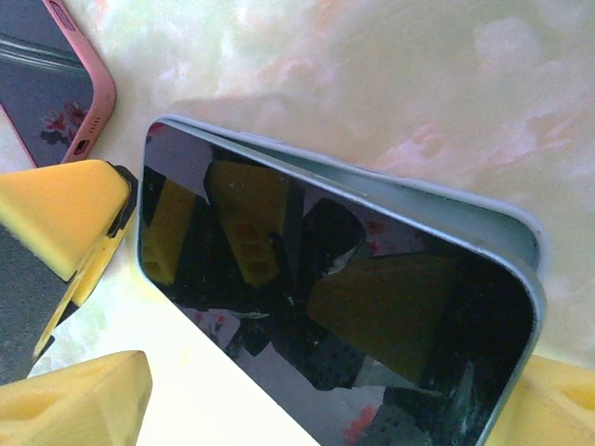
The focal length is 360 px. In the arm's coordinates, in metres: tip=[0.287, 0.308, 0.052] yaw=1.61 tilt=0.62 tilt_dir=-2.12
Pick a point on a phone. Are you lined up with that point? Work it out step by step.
Phone: at (387, 334)
Going straight down, the gripper lands at: (323, 351)
Gap right in the picture ≈ 0.019 m
Gap up in the picture ≈ 0.011 m
Picture right, in the arm's axes = (cos(yaw), sin(yaw)) = (cos(1.61), sin(1.61)) = (-0.039, 0.999)
Picture up, in the arm's axes = (-sin(yaw), cos(yaw)) = (-0.999, -0.039)
Move = gap right × picture right + gap up × picture up = 0.019 × (-0.039, 0.999) + 0.011 × (-0.999, -0.039) = (-0.012, 0.019) m
New position = tip + move = (0.287, 0.308) + (-0.012, 0.019) = (0.275, 0.327) m
Distance to move = √((-0.012)² + 0.019²) = 0.022 m
Lined up (within 0.02 m)? 0.022 ≥ 0.02, so no
